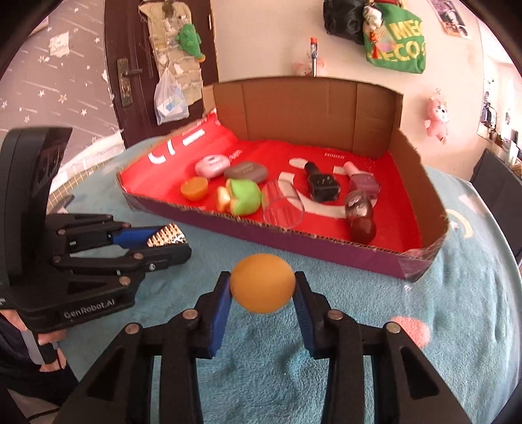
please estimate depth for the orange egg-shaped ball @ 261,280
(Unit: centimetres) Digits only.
11
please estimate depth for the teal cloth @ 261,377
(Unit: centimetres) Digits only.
10
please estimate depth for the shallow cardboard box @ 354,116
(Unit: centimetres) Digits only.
28
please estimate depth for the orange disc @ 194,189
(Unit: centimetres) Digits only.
24
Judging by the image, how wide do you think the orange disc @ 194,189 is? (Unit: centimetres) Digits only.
4
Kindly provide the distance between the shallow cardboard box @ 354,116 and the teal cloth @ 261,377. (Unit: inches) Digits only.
15
